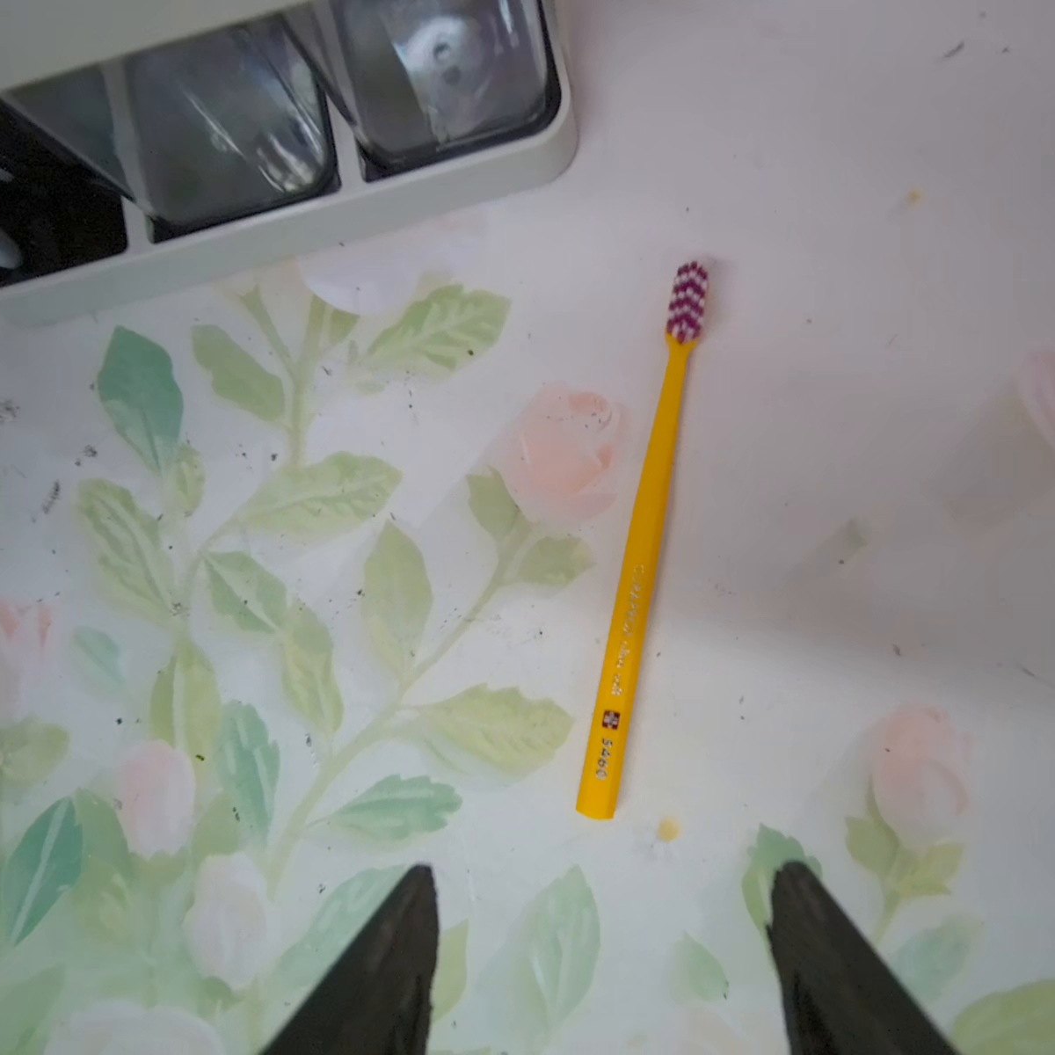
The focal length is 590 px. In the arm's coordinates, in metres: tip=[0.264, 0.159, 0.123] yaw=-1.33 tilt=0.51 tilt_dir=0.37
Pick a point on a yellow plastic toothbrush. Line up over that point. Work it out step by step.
Yellow plastic toothbrush: at (615, 697)
Spot straight below the gripper: (629, 724)
Offset right in the image ≈ -0.005 m
Offset up in the image ≈ 0.008 m
Image right, in the arm's axes = (cos(yaw), sin(yaw)) = (cos(-1.33), sin(-1.33)) = (0.238, -0.971)
Image up, in the arm's axes = (-sin(yaw), cos(yaw)) = (0.971, 0.238)
Move = offset right × image right + offset up × image up = -0.005 × (0.238, -0.971) + 0.008 × (0.971, 0.238) = (0.007, 0.007) m
Target = tip + move = (0.264, 0.159) + (0.007, 0.007) = (0.271, 0.166) m
Length of the move = √(0.007² + 0.007²) = 0.010 m
Lined up before the move (within 0.02 m)? 0.010 < 0.02, so yes
